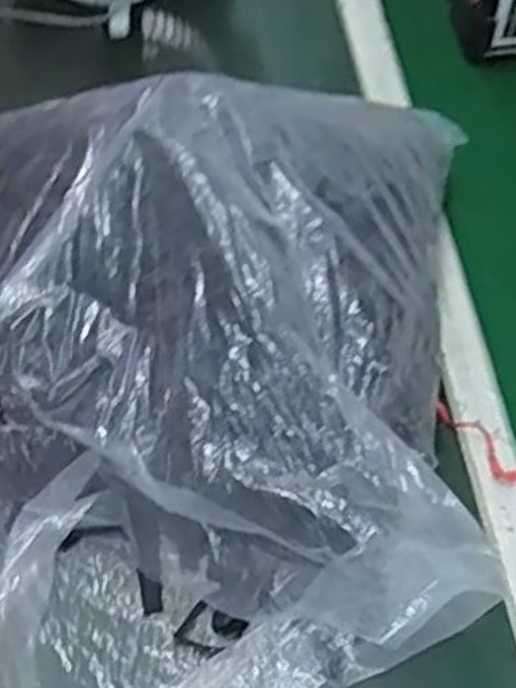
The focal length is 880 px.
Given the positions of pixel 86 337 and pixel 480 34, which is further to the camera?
pixel 480 34

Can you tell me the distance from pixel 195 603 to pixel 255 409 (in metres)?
0.181

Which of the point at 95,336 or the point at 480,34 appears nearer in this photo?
the point at 95,336

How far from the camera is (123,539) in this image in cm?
67.4

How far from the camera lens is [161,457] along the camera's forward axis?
57.6 centimetres

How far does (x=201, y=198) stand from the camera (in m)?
0.651

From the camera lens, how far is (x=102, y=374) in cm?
62.5

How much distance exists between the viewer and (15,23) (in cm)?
100.2

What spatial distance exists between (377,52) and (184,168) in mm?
369

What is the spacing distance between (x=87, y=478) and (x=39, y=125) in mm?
340

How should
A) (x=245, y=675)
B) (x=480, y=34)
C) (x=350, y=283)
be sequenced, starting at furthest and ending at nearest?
(x=480, y=34)
(x=350, y=283)
(x=245, y=675)

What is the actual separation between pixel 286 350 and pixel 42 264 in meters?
0.223

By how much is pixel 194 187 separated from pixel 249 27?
1.370 ft

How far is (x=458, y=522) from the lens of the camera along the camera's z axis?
541 mm

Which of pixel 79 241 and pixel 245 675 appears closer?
pixel 245 675

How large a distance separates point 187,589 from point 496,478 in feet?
0.851

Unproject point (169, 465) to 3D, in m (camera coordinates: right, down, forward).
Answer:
(-0.058, 0.080, 0.573)

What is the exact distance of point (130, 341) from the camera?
2.081ft

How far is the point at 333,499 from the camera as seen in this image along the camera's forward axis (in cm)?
53.0

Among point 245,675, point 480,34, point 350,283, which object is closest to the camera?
point 245,675

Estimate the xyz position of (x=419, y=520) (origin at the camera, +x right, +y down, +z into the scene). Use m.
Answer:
(0.099, 0.109, 0.536)

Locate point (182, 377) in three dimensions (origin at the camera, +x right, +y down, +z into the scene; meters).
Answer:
(-0.051, 0.023, 0.590)

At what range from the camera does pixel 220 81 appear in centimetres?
77.1
